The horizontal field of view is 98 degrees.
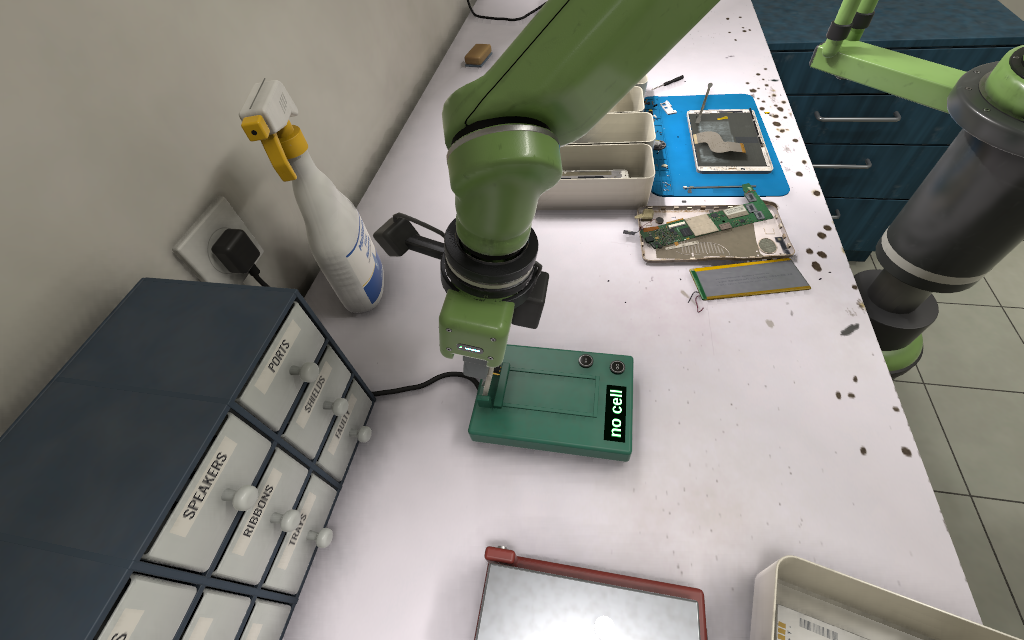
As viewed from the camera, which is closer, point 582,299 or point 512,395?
point 512,395

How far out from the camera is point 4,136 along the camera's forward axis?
0.308 meters

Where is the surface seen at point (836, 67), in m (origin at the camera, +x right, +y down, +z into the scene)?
(0.406, -0.316, 0.559)

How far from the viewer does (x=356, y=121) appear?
28.95 inches

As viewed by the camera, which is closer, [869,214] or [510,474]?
[510,474]

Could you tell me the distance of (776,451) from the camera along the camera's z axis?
43.2cm

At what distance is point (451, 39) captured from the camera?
112.8cm

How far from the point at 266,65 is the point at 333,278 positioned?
26.9 cm

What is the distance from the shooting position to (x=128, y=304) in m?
0.365

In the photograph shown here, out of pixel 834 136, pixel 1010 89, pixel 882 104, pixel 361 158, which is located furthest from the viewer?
pixel 834 136

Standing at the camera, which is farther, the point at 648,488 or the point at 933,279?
the point at 933,279

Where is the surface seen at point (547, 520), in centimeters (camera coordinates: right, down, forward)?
(3.3, 18.6, 41.4)

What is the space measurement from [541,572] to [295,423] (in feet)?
0.748

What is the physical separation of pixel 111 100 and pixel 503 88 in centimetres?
37.6

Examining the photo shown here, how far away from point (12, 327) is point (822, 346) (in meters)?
0.726

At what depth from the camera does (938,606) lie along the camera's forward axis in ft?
1.145

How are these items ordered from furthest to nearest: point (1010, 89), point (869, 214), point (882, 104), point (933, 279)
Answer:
1. point (869, 214)
2. point (882, 104)
3. point (933, 279)
4. point (1010, 89)

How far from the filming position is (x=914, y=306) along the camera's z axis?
1.991ft

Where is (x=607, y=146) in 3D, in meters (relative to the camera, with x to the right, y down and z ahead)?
(0.143, -0.260, 0.670)

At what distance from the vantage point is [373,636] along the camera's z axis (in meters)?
0.372

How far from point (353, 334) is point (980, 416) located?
1.565m

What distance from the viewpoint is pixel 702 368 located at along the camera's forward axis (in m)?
0.493

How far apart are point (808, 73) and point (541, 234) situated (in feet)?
3.048
